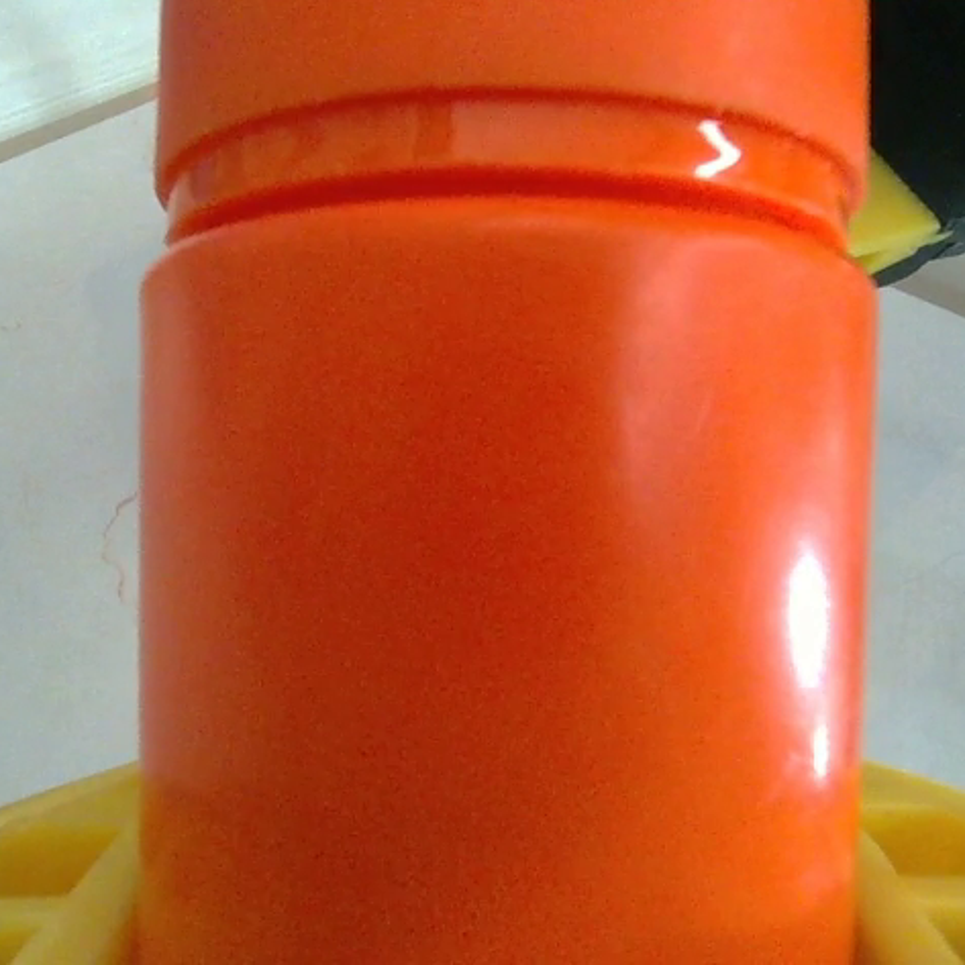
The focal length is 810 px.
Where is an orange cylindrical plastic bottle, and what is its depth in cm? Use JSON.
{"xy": [509, 321], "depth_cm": 4.9}
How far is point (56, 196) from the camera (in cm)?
44.8
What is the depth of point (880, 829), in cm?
6.9
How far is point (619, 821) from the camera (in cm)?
5.1
